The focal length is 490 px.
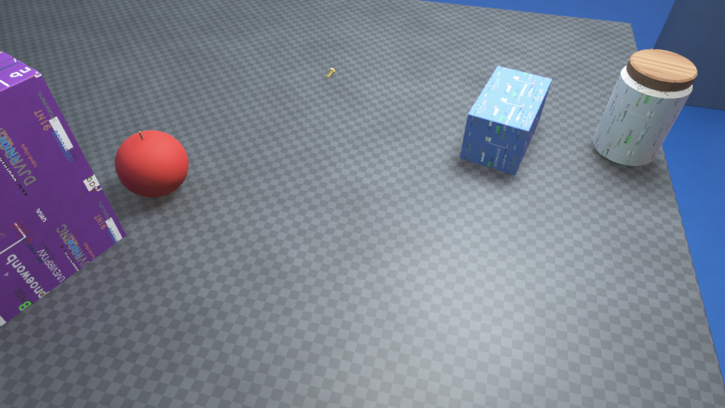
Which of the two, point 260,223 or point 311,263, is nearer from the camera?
point 311,263

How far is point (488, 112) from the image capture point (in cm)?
58.4

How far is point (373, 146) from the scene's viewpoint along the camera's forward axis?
64.9cm

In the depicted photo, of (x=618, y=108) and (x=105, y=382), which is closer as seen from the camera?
(x=105, y=382)

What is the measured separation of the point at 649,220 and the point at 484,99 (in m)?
0.233

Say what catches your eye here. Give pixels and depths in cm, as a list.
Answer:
- jar (644, 106): 55.6 cm
- box (504, 119): 57.4 cm

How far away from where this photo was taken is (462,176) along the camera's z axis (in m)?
0.608

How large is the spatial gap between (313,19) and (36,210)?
0.607 m

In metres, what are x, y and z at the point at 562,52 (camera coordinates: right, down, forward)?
(0.331, -0.251, 0.818)

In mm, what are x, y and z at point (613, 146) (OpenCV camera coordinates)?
(309, -70, 608)

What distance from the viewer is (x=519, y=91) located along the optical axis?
61.3 centimetres

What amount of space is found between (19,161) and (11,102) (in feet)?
0.169

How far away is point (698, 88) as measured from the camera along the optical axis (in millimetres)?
1797

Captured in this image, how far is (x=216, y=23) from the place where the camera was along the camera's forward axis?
88.8 centimetres

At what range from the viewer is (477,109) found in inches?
23.12

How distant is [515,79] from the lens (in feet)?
2.075

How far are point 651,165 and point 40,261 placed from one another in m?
0.694

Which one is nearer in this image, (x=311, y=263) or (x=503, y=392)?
(x=503, y=392)
